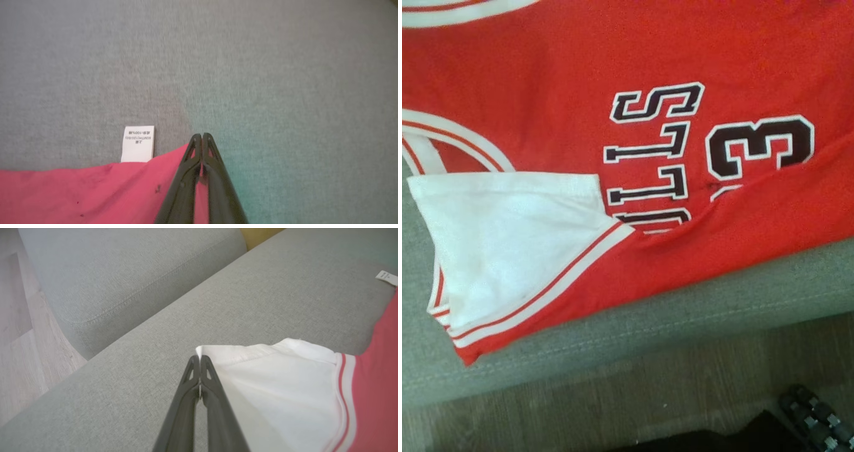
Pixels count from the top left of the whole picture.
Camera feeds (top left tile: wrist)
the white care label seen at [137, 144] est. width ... 0.028 meters
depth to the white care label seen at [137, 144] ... 0.136 meters
